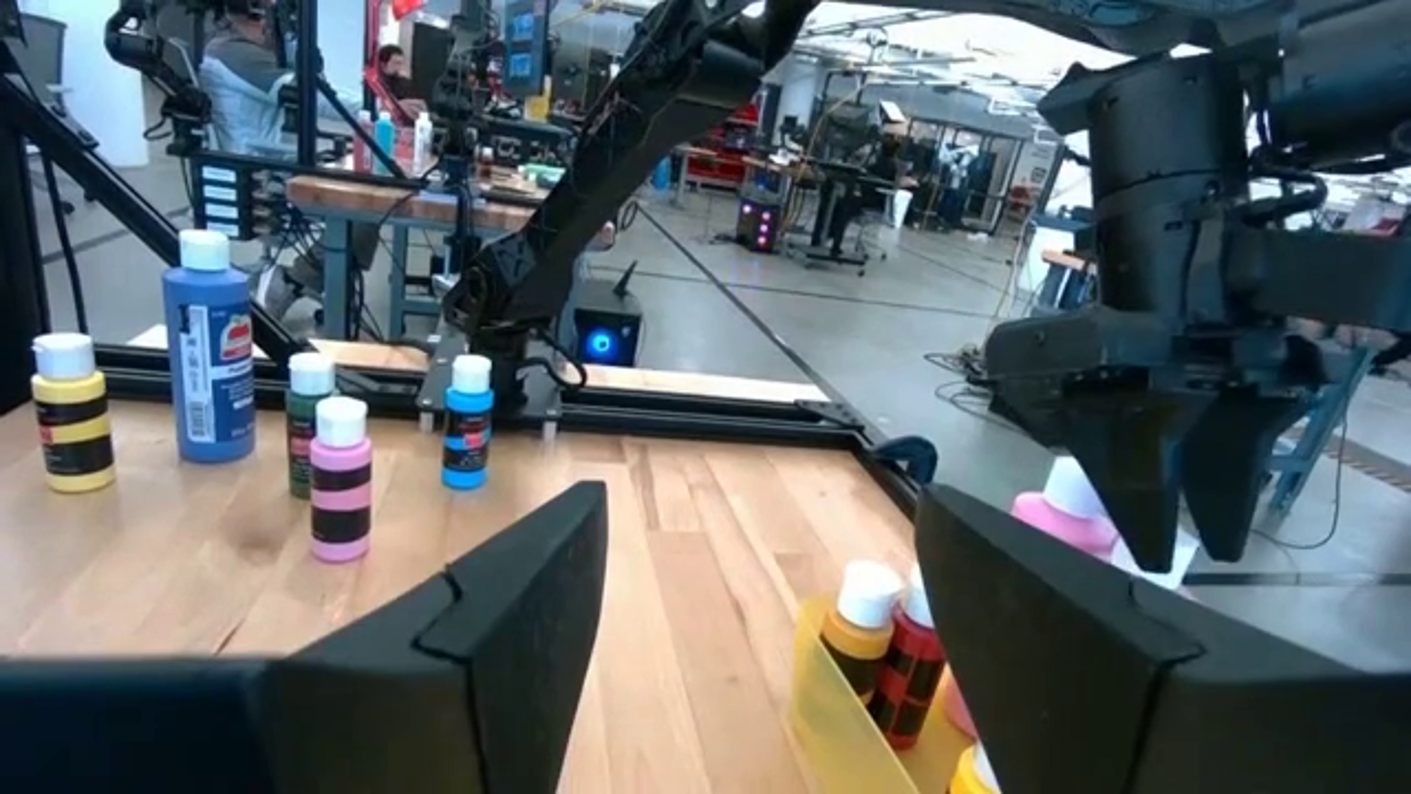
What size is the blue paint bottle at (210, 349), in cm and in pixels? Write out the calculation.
Real span: about 16.5 cm
Opposite edges: (201, 231), (220, 462)
Span in the image = sqrt((220 - 201)^2 + (462 - 231)^2) = 232 px
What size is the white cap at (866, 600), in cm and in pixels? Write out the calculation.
Real span: about 3.2 cm
Opposite edges: (860, 627), (876, 563)
Span in the image = sqrt((876 - 860)^2 + (627 - 563)^2) = 66 px
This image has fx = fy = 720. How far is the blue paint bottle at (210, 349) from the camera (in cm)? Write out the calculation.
Depth = focal length * real span / span in the image = 720 * 16.5 / 232 = 51.2 cm
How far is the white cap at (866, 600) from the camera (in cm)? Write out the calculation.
Depth = focal length * real span / span in the image = 720 * 3.2 / 66 = 34.9 cm
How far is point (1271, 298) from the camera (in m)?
0.27
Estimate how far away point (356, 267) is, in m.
1.81
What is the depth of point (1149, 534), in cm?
27.9
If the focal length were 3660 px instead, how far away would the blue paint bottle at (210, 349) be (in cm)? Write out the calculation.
Depth = focal length * real span / span in the image = 3660 * 16.5 / 232 = 260.3 cm
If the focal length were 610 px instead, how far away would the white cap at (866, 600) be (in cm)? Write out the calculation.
Depth = focal length * real span / span in the image = 610 * 3.2 / 66 = 29.6 cm
